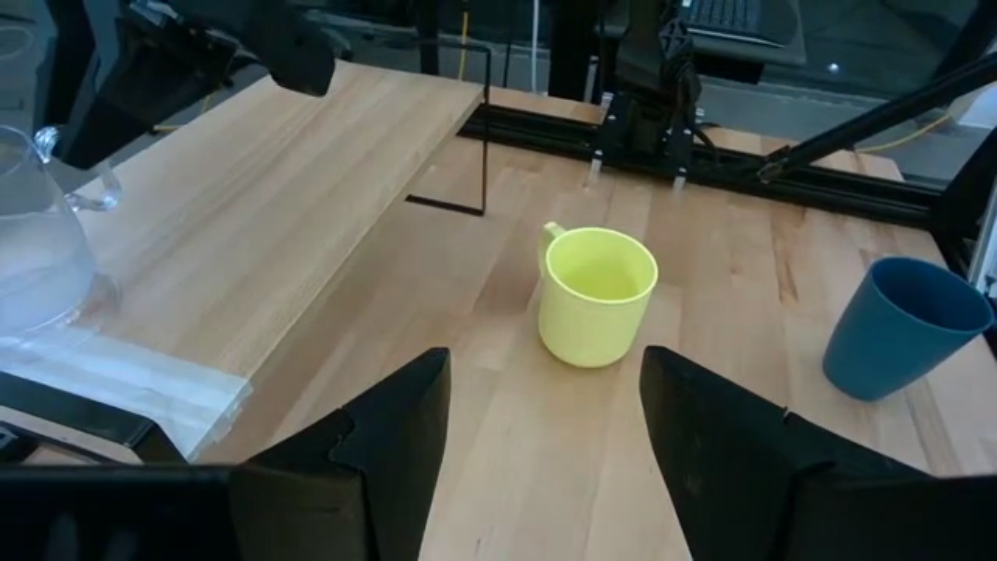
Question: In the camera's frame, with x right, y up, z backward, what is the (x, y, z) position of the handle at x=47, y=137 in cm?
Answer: (-20.3, 6.6, -22.2)

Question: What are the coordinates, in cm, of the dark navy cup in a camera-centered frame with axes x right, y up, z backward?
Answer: (29.0, -3.0, -35.1)

